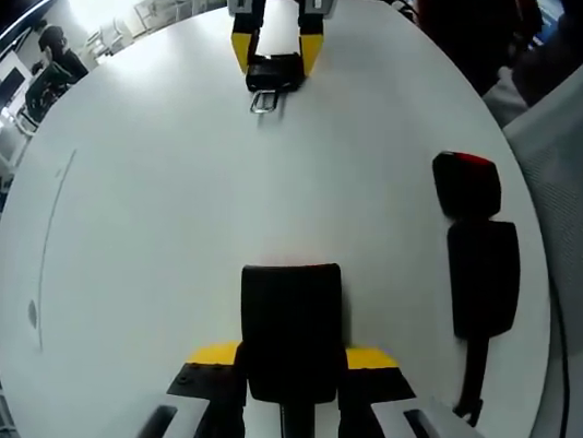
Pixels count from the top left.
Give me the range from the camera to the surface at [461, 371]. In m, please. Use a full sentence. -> The surface at [461, 371] is at a depth of 0.102 metres.
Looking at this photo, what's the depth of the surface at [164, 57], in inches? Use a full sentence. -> The surface at [164, 57] has a depth from the camera of 10.5 inches.
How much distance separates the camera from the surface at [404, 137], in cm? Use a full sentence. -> Looking through the camera, the surface at [404, 137] is about 16.8 centimetres away.
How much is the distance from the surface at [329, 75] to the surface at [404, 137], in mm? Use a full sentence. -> Going straight from the surface at [329, 75] to the surface at [404, 137] covers 100 millimetres.
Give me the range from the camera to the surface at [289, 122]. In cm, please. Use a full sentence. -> From the viewpoint of this photo, the surface at [289, 122] is 17.9 centimetres away.
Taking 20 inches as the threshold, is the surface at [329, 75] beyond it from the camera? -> nope
